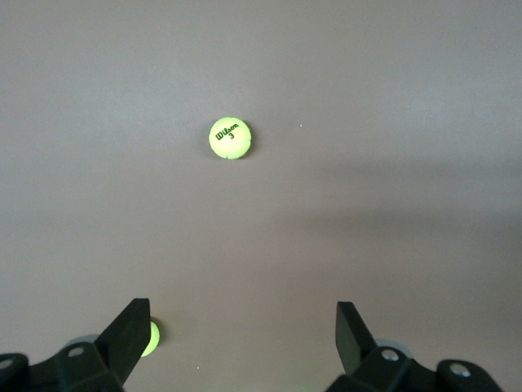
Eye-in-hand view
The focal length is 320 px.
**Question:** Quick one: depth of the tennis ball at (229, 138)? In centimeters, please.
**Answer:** Roughly 49.7 centimeters

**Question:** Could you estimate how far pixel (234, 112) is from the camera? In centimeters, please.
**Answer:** Roughly 55.0 centimeters

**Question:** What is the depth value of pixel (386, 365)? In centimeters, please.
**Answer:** Roughly 10.1 centimeters

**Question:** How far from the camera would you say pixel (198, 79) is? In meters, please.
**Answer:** Roughly 0.541 meters

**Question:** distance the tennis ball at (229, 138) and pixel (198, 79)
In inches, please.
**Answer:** Roughly 5.2 inches

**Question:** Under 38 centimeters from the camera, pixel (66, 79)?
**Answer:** No

